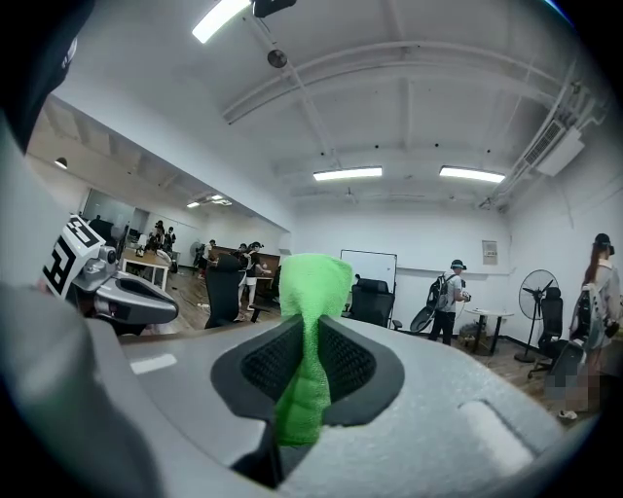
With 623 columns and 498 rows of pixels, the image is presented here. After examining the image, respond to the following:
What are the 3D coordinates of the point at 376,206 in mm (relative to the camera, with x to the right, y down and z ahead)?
(1575, -899, 3389)

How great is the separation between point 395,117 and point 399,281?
3.04 meters

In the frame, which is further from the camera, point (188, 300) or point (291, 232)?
point (291, 232)

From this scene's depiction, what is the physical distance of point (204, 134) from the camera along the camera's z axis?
1.65 metres

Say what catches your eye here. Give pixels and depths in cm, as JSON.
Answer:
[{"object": "cloth", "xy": [311, 339], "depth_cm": 9.7}]

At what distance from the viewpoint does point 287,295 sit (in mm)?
116

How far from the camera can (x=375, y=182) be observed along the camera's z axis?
3.00 meters

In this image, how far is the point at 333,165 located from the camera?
2.83 meters

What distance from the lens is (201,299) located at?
2.79 meters

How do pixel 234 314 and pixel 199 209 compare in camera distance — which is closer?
pixel 234 314

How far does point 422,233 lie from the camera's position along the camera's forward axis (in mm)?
2813

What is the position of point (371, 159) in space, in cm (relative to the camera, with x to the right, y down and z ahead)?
(113.1, -160.9, 247.4)

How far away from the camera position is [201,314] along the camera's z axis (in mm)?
2108

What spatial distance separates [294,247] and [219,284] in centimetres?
284.2

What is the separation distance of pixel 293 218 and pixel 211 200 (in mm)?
2783

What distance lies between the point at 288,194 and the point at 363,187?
6.306ft

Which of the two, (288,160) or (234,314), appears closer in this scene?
(234,314)

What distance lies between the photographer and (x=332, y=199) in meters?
3.91
